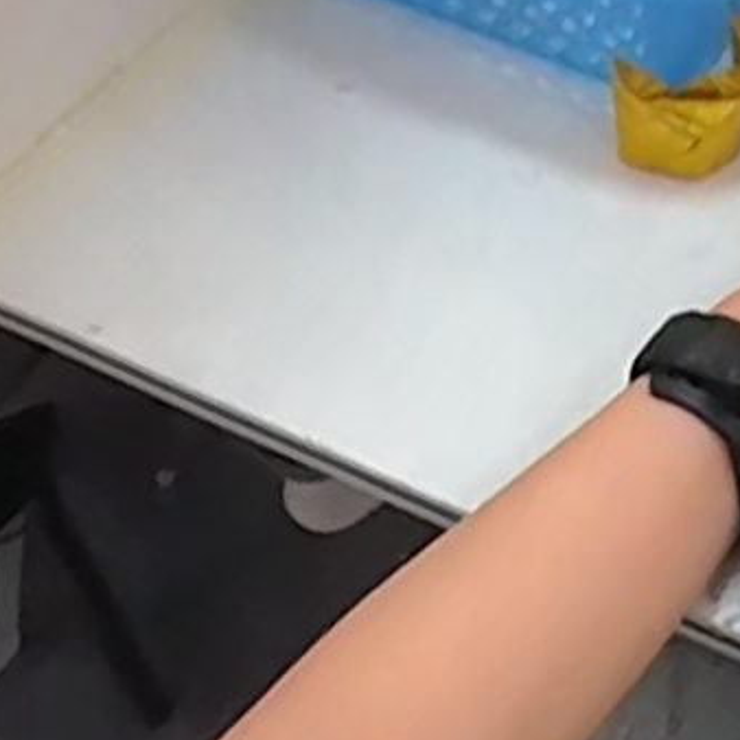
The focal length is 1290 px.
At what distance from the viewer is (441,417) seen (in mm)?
433

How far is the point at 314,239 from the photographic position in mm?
490

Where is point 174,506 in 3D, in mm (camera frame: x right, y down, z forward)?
(-133, 95, 934)

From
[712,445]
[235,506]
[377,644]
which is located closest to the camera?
[377,644]

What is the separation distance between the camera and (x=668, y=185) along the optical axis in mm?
492

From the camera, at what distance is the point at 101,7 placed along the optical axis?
512 millimetres

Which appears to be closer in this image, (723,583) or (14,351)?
(723,583)

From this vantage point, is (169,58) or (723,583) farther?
(169,58)

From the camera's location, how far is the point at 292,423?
44.1cm

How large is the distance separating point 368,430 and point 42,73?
0.188 metres

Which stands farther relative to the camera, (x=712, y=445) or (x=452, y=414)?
(x=452, y=414)

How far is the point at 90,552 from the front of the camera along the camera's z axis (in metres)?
0.942

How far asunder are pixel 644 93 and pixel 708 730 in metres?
0.235

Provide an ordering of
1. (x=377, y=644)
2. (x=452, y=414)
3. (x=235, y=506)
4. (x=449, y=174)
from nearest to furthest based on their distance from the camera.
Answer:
(x=377, y=644), (x=452, y=414), (x=449, y=174), (x=235, y=506)

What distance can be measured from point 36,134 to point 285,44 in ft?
0.359

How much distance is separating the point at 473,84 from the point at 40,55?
0.165 meters

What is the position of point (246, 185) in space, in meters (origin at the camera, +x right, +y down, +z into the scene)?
(-0.046, -0.071, 0.510)

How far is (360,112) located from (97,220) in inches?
4.35

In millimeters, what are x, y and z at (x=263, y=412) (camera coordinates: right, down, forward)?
(-34, 14, 443)

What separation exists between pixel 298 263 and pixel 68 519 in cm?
49.9

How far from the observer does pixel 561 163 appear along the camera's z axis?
50.5 centimetres

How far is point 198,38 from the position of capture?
0.563 meters

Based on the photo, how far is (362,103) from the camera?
533 mm
